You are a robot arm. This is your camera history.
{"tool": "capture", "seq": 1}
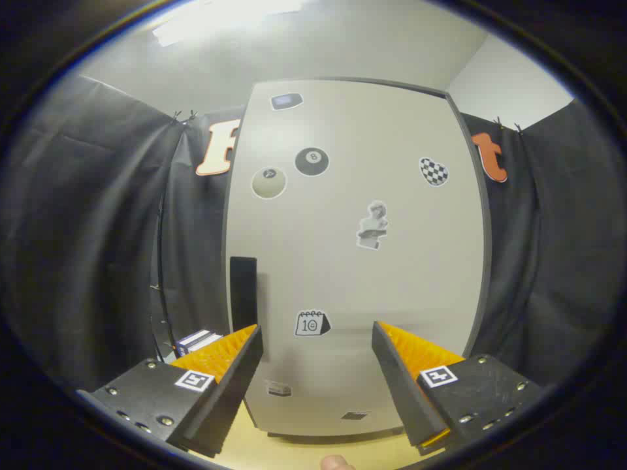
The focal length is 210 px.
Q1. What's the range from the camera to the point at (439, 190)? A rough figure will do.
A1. 23 cm.

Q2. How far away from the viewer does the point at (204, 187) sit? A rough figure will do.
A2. 74 cm.

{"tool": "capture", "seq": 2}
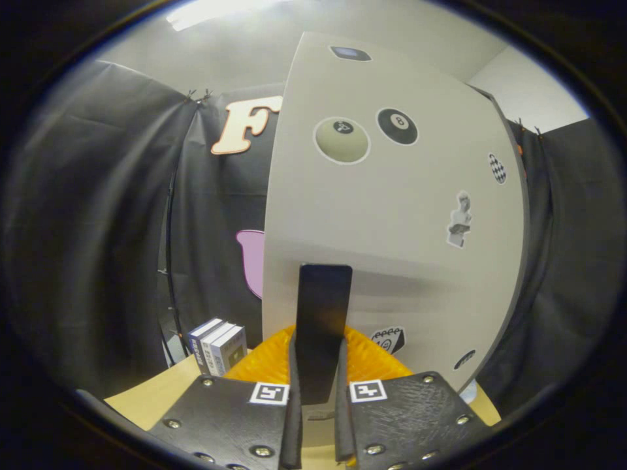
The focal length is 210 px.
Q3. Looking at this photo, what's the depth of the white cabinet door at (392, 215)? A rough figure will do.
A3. 16 cm.

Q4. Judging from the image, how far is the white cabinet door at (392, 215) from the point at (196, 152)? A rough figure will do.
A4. 79 cm.

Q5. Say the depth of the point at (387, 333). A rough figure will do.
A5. 17 cm.

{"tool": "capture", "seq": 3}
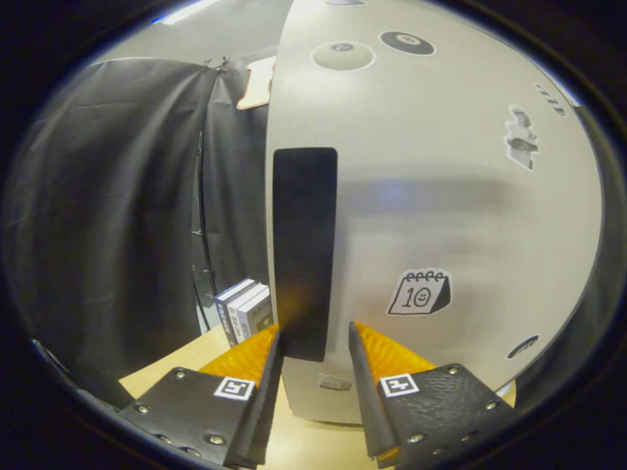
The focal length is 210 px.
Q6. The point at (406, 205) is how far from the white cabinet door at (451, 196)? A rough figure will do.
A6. 3 cm.

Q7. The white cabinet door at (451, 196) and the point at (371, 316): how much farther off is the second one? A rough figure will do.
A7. 2 cm.

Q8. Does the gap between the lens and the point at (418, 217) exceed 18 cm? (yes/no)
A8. No.

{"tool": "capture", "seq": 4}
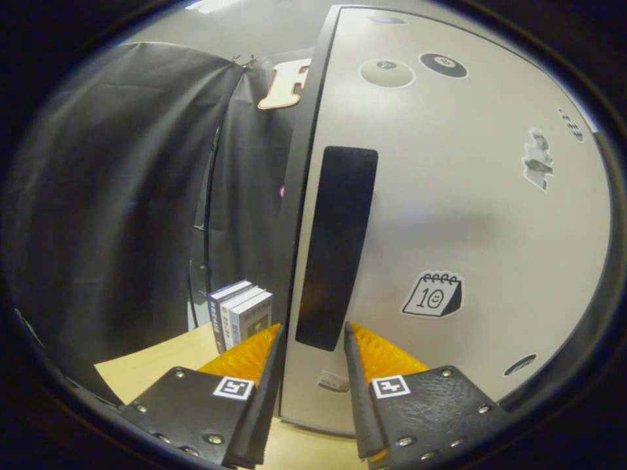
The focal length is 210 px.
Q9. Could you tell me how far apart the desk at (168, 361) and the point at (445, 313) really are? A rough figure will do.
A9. 73 cm.

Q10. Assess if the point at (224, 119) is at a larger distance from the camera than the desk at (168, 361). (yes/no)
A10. Yes.

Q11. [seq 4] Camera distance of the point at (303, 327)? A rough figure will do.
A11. 14 cm.

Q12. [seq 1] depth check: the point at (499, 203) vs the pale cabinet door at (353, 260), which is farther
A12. The point at (499, 203).

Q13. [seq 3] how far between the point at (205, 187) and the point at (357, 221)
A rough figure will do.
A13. 80 cm.

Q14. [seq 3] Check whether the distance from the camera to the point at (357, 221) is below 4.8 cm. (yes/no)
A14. No.

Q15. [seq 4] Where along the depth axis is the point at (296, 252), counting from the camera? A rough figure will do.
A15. 13 cm.

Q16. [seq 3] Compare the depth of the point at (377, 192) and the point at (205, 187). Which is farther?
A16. The point at (205, 187).

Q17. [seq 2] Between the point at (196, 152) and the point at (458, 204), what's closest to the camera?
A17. The point at (458, 204).

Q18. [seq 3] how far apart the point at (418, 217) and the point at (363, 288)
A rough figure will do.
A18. 6 cm.

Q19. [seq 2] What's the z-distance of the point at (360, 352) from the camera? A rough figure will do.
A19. 11 cm.

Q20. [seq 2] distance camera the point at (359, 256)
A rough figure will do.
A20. 16 cm.

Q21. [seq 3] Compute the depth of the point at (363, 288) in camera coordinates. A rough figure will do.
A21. 12 cm.

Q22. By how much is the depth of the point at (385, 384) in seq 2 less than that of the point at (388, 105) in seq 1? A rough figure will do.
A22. 18 cm.

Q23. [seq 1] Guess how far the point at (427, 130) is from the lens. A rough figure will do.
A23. 24 cm.

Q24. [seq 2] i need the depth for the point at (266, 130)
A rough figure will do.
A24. 64 cm.

